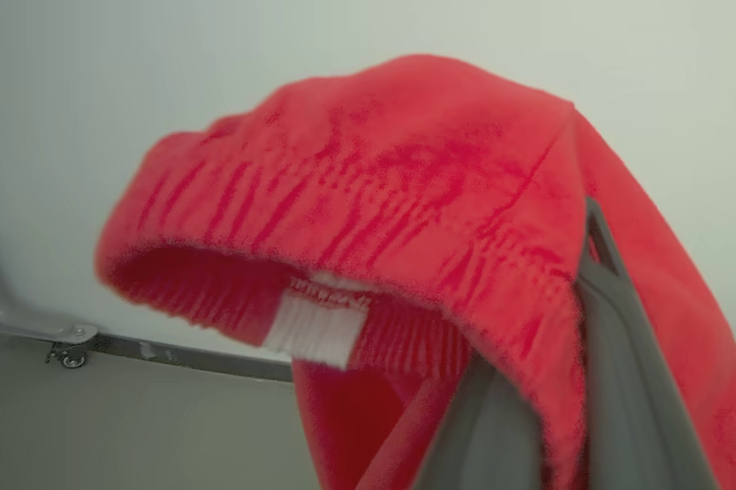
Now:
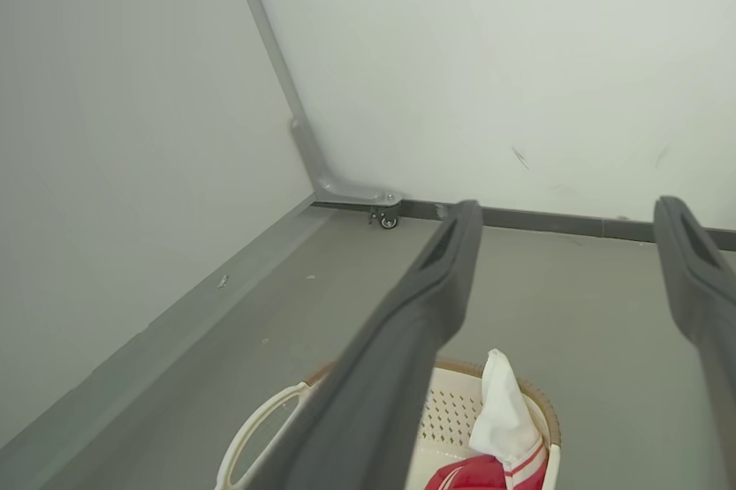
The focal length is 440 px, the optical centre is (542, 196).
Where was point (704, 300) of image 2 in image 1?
on the gripper
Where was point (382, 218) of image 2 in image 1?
[64, 357]
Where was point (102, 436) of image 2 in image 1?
out of view
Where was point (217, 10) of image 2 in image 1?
out of view
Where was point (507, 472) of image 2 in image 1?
out of view
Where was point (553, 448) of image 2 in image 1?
out of view
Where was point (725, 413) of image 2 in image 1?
on the gripper
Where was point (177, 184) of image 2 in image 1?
out of view
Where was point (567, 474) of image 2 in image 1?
out of view
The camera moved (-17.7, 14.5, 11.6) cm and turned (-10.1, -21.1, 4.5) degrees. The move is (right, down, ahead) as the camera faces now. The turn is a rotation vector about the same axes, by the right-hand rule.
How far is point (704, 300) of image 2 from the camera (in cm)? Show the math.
Match in image 1: it moves with the camera, so can't triangulate
Estimated depth ≈ 8.3 cm
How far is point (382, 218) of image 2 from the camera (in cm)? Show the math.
Match in image 1: (64, 357)
Lens distortion: too large to triangulate
Estimated depth ≈ 99.2 cm
